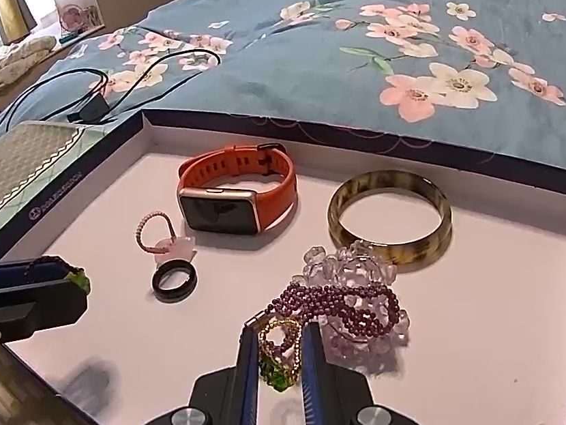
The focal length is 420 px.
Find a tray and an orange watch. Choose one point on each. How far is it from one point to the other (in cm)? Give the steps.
Tray: pixel (511, 350), depth ≈ 14.4 cm
Orange watch: pixel (211, 209), depth ≈ 21.0 cm
Gap in the image plane ≈ 13.9 cm
Depth gap = 21.0 - 14.4 = 6.6 cm
Distance = √(gap in the image plane² + depth gap²) = √(13.9² + 6.6²) = 15.4 cm
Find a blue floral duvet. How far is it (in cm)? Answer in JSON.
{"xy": [484, 39], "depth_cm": 57.6}
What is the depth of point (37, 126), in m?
0.403
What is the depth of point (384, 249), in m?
0.181
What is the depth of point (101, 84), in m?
0.714
